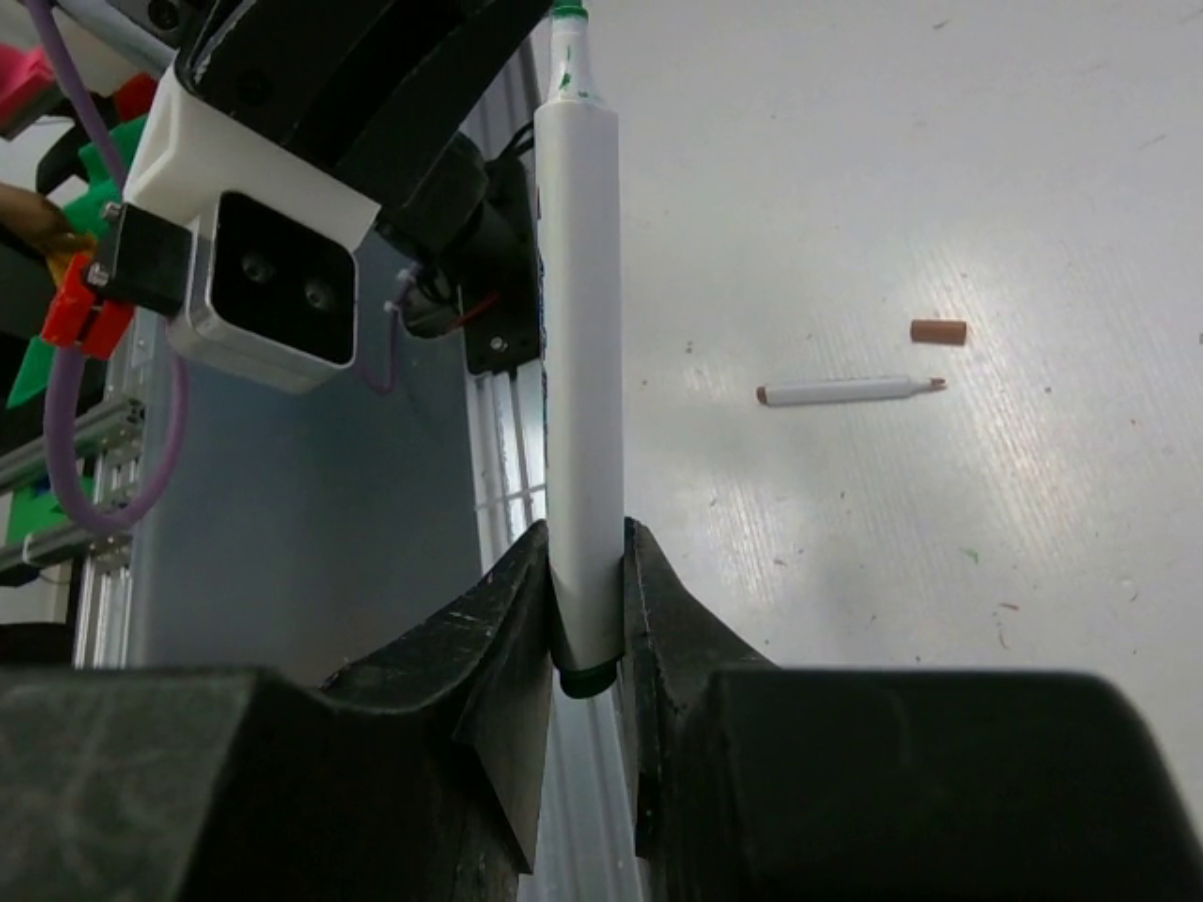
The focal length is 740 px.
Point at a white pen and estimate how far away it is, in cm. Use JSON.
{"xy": [888, 386], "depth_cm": 44.5}
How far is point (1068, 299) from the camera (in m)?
0.42
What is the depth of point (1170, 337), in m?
0.39
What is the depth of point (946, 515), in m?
0.42
